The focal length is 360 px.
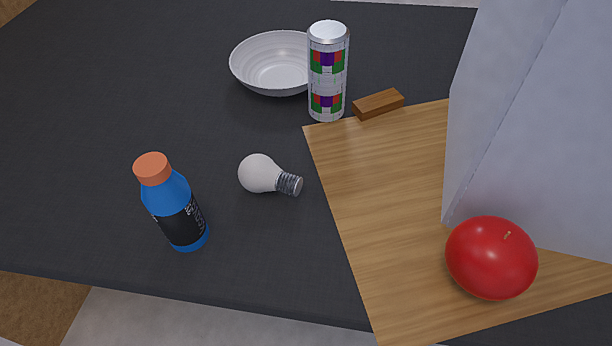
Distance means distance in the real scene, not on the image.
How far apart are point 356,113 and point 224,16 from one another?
0.393m

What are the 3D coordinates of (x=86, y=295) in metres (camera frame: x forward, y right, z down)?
(1.076, -0.659, 0.369)

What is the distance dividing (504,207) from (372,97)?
0.820 feet

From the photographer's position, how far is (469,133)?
0.366 meters

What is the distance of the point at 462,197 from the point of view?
36.8 cm

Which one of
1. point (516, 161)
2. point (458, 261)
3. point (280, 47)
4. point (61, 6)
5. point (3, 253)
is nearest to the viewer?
point (516, 161)

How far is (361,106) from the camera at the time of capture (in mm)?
524

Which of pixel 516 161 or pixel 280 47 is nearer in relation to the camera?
pixel 516 161

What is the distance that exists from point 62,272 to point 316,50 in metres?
0.383

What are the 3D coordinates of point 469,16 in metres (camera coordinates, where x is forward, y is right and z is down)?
(0.711, 0.324, -0.309)

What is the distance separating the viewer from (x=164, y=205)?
334 millimetres

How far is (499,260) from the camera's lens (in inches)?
12.29

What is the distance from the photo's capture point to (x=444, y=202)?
0.421 m

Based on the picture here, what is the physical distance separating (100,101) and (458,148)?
53.8 cm

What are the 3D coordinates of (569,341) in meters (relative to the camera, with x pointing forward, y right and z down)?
(0.336, 0.247, 0.158)

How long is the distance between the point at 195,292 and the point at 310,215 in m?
0.151

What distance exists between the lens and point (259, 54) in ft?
2.014

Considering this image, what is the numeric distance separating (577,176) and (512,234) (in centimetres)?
7.2

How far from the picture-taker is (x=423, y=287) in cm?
37.0

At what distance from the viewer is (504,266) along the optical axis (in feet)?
1.019

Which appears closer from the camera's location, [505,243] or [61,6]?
[505,243]

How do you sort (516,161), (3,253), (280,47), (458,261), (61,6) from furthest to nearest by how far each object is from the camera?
(61,6) → (280,47) → (3,253) → (458,261) → (516,161)

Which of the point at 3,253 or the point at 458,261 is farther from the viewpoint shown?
the point at 3,253
